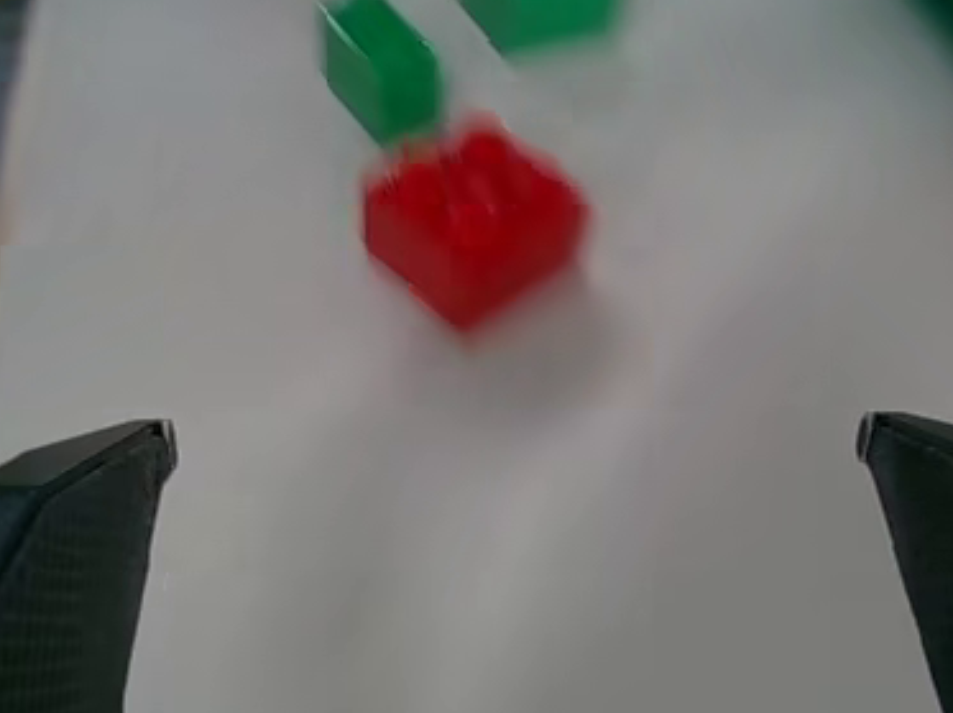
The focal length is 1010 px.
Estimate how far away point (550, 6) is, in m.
0.246
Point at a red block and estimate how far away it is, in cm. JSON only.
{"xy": [471, 221], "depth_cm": 18.6}
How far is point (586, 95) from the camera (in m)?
0.254
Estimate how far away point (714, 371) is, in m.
0.196
